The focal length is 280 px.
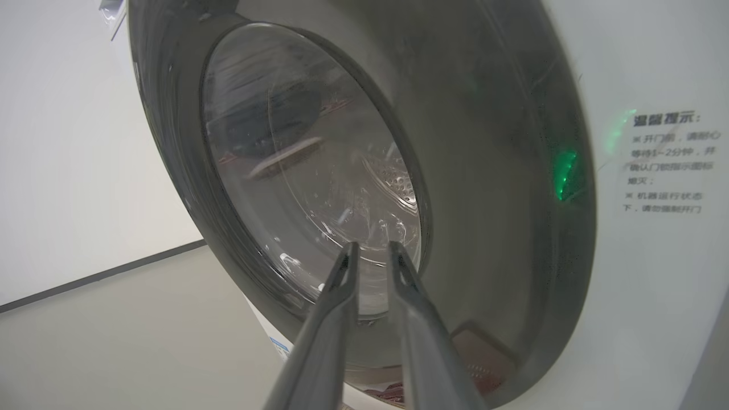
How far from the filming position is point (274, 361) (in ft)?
2.144

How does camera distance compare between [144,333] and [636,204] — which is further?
[144,333]

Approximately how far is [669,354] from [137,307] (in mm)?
1359

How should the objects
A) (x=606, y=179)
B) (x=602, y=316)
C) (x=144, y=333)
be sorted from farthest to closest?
(x=144, y=333)
(x=602, y=316)
(x=606, y=179)

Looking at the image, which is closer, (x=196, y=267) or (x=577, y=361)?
(x=577, y=361)

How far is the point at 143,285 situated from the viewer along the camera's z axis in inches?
45.00

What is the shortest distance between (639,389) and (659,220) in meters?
0.104

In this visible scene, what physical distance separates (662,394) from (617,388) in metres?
0.020

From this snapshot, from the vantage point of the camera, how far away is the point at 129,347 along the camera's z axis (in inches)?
31.77

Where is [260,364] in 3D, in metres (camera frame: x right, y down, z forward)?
(-0.252, 0.392, 0.658)

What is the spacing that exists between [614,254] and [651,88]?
0.071 m

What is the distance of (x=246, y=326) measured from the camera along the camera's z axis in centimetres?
78.5

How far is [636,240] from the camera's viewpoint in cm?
11.4

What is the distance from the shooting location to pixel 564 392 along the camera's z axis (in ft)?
0.553

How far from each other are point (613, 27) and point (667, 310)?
0.122 metres

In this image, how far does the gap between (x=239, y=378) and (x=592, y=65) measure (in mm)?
799

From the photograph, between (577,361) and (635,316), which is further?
(577,361)

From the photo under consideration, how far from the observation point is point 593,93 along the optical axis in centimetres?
10.3

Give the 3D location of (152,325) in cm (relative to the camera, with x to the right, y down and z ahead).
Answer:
(-70.0, 40.6, 88.3)

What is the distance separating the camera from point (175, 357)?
73.3 centimetres

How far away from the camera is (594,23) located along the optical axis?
0.312 ft

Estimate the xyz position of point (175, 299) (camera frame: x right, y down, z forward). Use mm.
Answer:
(-692, 356, 989)

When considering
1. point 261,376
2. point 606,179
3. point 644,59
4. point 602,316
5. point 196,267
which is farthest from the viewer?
point 196,267
